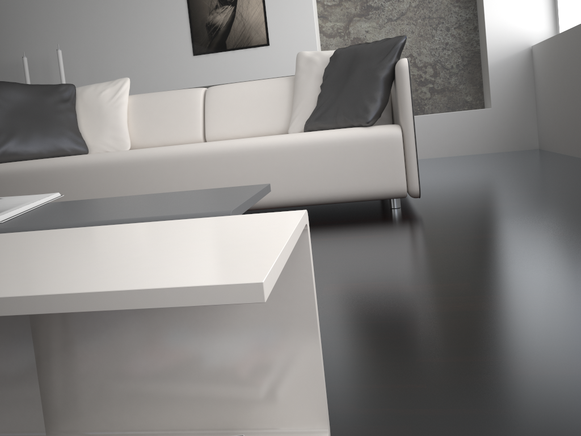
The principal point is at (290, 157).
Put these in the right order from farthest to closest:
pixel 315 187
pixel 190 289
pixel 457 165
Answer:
pixel 457 165
pixel 315 187
pixel 190 289

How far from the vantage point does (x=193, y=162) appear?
2268 mm

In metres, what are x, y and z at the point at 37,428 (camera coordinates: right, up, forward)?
(-0.33, -0.35, 0.65)

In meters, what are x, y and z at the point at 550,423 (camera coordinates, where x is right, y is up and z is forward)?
(0.34, -0.35, 0.66)

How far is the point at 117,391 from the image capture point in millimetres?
699

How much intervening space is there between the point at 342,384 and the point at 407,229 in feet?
3.58

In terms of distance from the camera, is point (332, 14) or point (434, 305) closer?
point (434, 305)

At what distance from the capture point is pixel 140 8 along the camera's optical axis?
189 inches

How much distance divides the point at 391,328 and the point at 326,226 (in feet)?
3.41

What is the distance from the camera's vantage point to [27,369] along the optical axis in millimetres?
646

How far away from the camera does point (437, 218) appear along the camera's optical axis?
1967 mm

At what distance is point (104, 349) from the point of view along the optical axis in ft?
2.29

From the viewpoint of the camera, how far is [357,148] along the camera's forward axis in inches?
85.1

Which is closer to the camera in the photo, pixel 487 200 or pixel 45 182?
pixel 487 200

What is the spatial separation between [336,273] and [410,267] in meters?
0.20

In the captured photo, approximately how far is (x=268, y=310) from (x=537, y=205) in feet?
5.59

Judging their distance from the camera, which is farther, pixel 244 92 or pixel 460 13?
pixel 460 13

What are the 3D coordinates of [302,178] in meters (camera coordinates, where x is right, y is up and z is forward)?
(0.05, -0.09, 2.20)

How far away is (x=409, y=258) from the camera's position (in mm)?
1472

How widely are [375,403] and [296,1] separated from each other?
4.18 meters

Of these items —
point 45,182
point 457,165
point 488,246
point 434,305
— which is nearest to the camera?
point 434,305

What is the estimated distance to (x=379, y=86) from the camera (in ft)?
7.31

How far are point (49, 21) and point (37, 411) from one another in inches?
200
